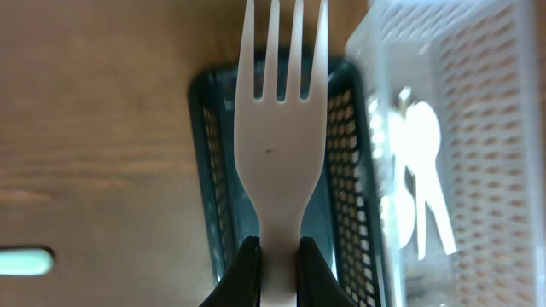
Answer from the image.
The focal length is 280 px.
<question>Does the gap between the lens and the spot at pixel 234,211 exceed 12 cm?</question>
<answer>yep</answer>
<question>Judging from the image, how far is the spot at pixel 234,211 from the spot at pixel 155,73?</question>
<answer>15.5 cm</answer>
<question>Estimate the extra distance from the camera to the spot at pixel 440,40 compared with the spot at pixel 516,32.</question>
<answer>7.8 cm</answer>
<question>Need depth of the spot at pixel 155,73 from the camera.</question>
<answer>26.9 cm</answer>
<question>How much distance separates the camera from the spot at pixel 277,157?</question>
<answer>9.4 cm</answer>
<question>How far is the spot at pixel 516,32 away from the spot at pixel 277,157?</question>
<answer>25.3 cm</answer>
